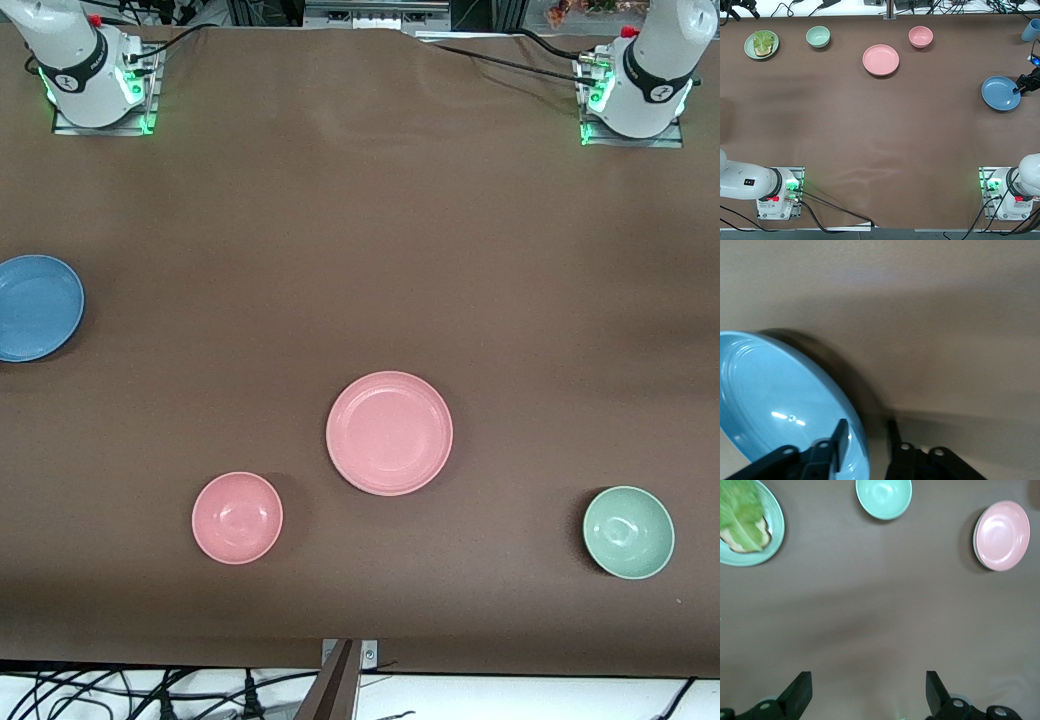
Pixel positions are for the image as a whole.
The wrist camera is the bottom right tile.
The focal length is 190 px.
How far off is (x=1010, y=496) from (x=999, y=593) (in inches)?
11.87

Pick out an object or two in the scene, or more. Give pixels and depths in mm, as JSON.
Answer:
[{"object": "pink matte round plate", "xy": [1002, 535], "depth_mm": 602}]

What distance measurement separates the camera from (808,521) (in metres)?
0.477

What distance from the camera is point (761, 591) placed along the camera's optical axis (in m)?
0.488

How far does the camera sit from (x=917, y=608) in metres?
0.599

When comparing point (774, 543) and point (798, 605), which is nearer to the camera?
point (774, 543)

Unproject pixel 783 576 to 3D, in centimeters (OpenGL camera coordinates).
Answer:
(-25.1, 6.6, -49.1)

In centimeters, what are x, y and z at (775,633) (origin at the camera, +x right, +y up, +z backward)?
(-28.5, -8.4, -51.8)

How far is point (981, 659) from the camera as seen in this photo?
705 millimetres

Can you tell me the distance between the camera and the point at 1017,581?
664 mm

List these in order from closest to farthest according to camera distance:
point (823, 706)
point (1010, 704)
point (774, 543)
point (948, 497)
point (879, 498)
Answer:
point (774, 543) → point (879, 498) → point (948, 497) → point (823, 706) → point (1010, 704)

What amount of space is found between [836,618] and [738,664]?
0.287 m

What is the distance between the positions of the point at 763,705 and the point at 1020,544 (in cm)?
76.4

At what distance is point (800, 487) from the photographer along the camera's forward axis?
1.500ft

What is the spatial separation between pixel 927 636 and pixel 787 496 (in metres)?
0.549

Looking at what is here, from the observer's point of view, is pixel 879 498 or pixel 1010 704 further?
pixel 1010 704

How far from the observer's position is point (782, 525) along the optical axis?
44.9 cm

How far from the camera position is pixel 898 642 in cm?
61.1
